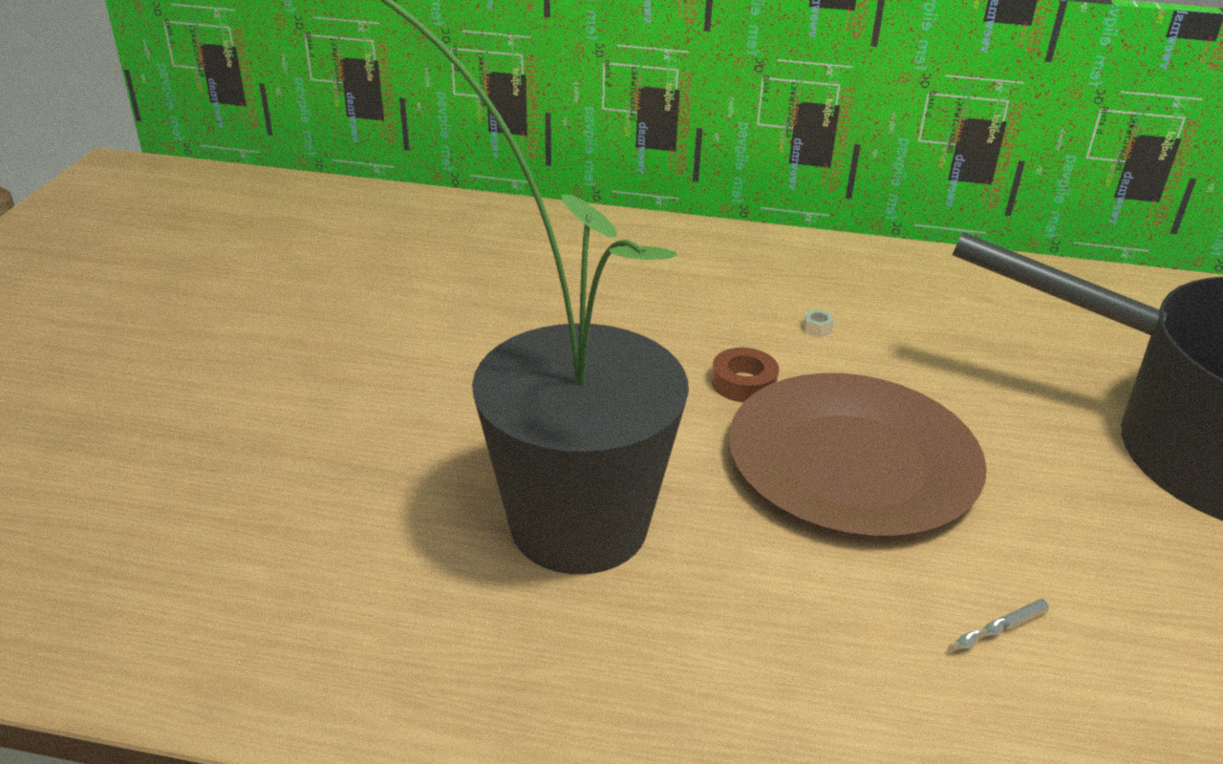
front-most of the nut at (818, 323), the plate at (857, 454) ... plate
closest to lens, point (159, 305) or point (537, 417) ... point (537, 417)
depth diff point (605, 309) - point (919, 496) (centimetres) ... 21.9
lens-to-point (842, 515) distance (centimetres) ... 83.9
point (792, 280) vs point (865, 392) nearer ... point (865, 392)
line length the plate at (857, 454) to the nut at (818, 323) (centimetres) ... 18.2
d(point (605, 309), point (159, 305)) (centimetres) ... 43.2
